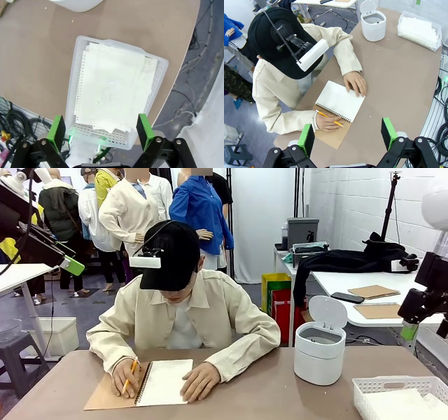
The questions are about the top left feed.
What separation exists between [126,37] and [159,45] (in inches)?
3.76

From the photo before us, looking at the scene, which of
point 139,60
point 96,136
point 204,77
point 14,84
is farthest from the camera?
point 204,77

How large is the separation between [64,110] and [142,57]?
1.017ft

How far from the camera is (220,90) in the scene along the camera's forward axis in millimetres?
1066

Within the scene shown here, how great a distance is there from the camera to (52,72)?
376 mm

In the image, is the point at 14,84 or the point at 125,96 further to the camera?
the point at 14,84

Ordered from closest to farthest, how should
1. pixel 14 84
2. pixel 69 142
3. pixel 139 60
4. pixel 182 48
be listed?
pixel 139 60
pixel 182 48
pixel 14 84
pixel 69 142

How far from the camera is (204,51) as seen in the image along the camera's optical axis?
3.705 ft

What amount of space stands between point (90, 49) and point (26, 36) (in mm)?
241

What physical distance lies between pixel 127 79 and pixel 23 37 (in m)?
0.367

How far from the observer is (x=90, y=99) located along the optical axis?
36.4cm

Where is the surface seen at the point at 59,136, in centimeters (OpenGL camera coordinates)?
(-5.0, -5.0, -10.9)

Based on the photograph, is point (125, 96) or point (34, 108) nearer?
point (125, 96)

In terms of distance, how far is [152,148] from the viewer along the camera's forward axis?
0.084 meters

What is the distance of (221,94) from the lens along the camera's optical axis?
1040 mm

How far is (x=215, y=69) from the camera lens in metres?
1.168

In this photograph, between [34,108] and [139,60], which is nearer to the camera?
[139,60]

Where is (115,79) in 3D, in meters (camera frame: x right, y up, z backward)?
(0.009, 0.011, -0.336)

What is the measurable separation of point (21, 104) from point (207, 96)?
1757 millimetres

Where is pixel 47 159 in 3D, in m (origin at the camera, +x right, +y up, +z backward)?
(-0.045, -0.051, -0.070)

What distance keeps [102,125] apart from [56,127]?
30.9cm

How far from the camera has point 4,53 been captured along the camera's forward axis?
1.187ft

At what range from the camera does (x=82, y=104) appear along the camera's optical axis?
1.213ft
